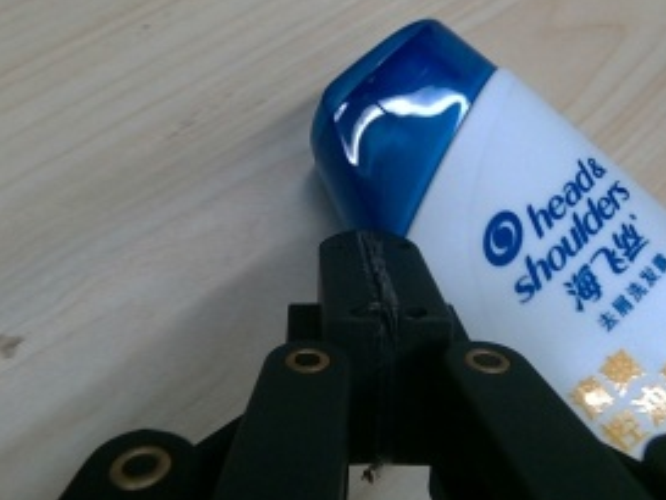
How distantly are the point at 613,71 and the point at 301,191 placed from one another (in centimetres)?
10.4

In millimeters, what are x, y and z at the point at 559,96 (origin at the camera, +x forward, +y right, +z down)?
(155, 66, -45)

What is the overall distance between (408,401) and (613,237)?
0.221 ft

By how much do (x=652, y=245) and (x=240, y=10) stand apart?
0.405 ft

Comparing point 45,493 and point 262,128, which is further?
point 262,128

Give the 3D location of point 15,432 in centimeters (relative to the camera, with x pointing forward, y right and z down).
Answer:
(11.0, -6.7, 3.9)

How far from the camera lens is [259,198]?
0.438 ft

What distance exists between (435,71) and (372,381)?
7.6 centimetres

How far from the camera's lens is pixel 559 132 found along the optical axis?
0.403 ft

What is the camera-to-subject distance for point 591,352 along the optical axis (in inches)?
4.46

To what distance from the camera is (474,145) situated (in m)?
0.119

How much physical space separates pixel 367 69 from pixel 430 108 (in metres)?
0.017

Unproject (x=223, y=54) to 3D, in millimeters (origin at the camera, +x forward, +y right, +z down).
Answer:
(146, -31, -55)

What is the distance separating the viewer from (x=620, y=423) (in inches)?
4.23

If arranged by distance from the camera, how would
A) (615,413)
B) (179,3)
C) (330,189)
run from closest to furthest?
1. (615,413)
2. (330,189)
3. (179,3)

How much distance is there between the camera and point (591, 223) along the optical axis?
0.383 feet

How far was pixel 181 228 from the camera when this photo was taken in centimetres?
12.9

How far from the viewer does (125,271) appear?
0.124 meters

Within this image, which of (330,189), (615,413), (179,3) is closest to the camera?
(615,413)

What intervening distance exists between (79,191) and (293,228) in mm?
54

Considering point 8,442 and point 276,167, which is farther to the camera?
point 276,167

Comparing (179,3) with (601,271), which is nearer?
(601,271)

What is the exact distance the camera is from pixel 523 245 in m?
0.117
